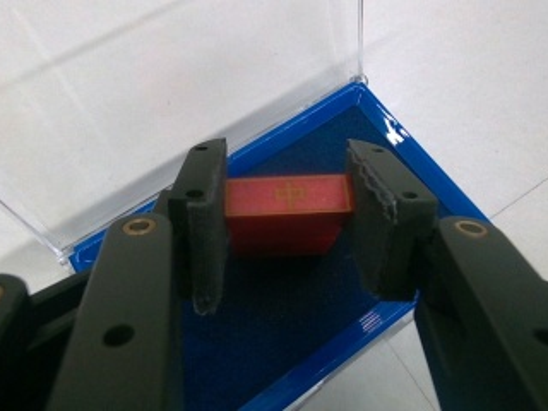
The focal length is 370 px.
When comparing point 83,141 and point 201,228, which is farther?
point 83,141

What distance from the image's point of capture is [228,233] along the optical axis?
0.346 feet

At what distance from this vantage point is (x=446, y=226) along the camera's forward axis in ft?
0.256

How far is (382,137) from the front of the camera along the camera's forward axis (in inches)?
5.91

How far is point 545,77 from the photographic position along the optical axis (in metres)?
0.181

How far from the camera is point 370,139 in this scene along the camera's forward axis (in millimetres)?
150

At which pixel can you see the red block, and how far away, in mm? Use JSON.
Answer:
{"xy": [288, 206], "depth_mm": 103}

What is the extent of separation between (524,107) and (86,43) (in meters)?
0.211

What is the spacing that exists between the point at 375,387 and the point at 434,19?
0.176m

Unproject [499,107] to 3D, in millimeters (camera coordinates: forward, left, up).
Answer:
(174, -104, 45)

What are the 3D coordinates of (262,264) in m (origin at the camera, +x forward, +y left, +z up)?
(0.131, 0.004, -0.021)

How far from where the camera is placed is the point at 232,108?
16.9 centimetres

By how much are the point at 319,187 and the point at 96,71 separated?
13.2 centimetres

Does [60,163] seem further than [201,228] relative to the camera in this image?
Yes

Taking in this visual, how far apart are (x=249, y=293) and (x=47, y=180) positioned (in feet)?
0.328

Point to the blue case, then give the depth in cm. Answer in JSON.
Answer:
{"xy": [375, 329], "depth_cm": 12.3}

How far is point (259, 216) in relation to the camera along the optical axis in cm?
10.1

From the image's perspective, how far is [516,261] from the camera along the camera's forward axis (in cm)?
6.9

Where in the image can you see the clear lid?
[129, 110]

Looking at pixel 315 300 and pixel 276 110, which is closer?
pixel 315 300
